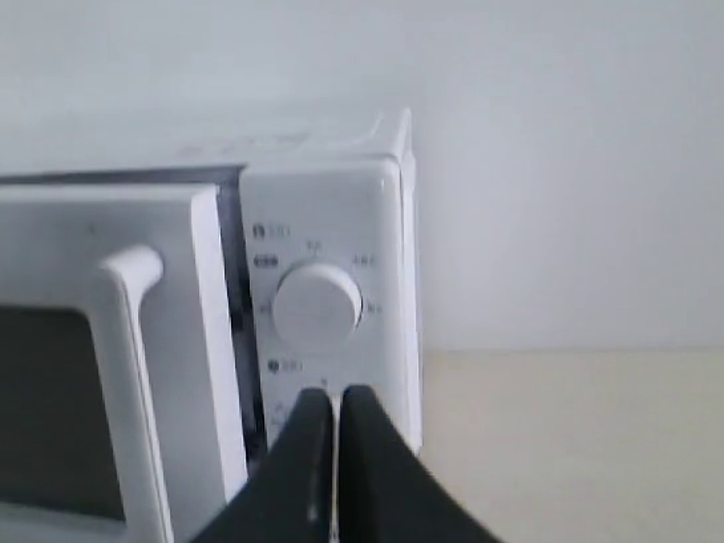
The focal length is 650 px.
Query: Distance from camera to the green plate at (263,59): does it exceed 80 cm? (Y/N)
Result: not visible
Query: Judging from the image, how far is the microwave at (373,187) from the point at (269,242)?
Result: 6 cm
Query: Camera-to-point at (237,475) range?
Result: 37 cm
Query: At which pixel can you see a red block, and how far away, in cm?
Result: red block not visible
